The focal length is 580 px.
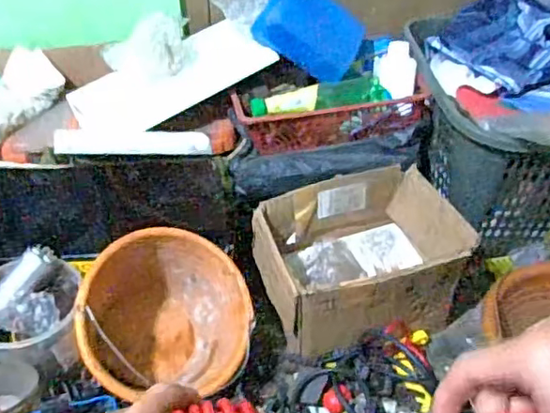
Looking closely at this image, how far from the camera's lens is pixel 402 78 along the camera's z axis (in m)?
1.037

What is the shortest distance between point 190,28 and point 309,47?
26.9 cm

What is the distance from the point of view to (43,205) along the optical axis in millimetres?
938

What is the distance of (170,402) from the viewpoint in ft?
1.088

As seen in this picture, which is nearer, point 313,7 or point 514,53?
point 313,7

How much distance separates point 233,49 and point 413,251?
0.473m

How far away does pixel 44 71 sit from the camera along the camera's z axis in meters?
1.043

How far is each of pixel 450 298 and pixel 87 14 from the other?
0.816 m

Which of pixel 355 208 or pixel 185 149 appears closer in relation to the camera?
pixel 185 149

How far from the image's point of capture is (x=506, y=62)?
1.063m

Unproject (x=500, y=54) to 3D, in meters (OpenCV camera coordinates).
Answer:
(0.415, -0.279, 1.074)

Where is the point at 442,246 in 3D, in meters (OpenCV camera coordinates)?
(0.292, 0.070, 1.018)

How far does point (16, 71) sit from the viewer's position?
1.034 meters

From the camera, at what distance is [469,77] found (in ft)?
3.355

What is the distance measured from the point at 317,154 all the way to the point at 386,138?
0.406 ft

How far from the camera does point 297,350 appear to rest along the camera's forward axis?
0.914 meters

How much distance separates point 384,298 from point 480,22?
0.586 metres

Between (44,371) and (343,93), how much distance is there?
0.647m

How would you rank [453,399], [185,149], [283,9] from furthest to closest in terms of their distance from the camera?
[283,9] > [185,149] > [453,399]

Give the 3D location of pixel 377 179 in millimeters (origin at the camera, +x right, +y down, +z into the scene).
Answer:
(181, -47, 1031)

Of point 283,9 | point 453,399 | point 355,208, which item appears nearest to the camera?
point 453,399

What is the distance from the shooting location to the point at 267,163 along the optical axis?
101.4 centimetres

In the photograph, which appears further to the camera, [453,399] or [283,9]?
[283,9]
